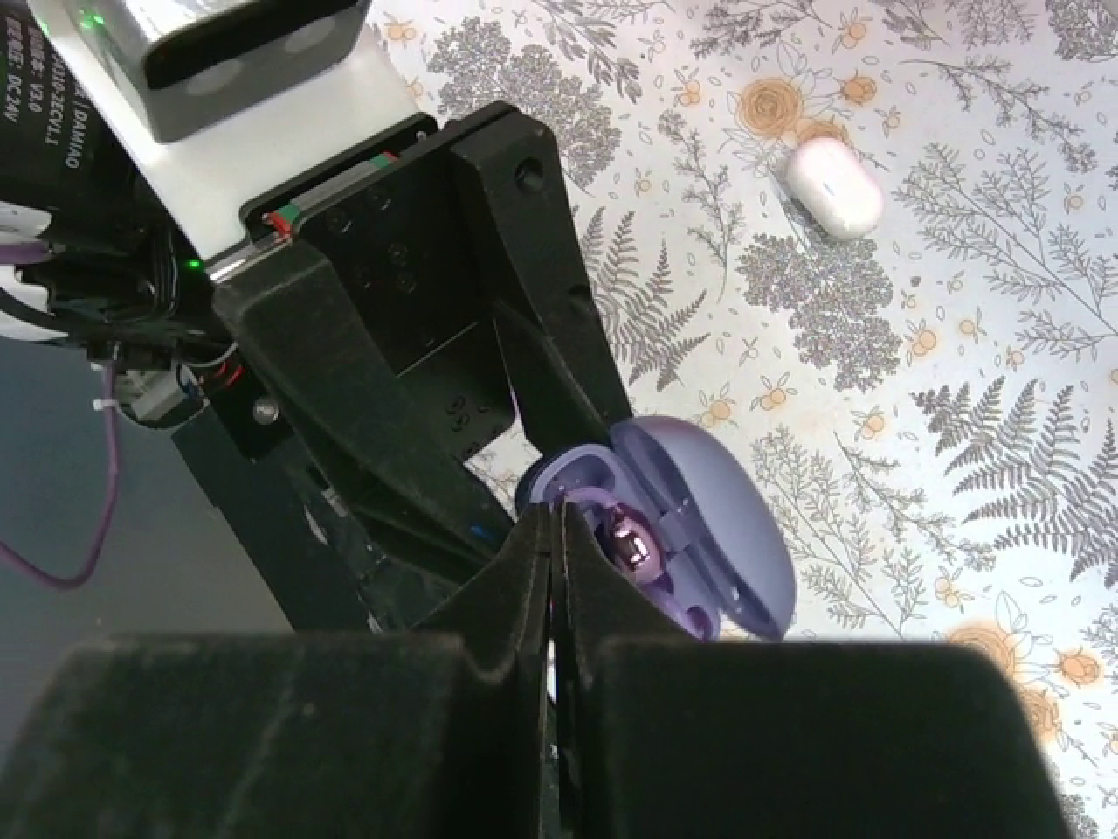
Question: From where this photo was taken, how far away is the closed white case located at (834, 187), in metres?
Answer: Around 0.41 metres.

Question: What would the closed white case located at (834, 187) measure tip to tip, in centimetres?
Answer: Approximately 7 centimetres.

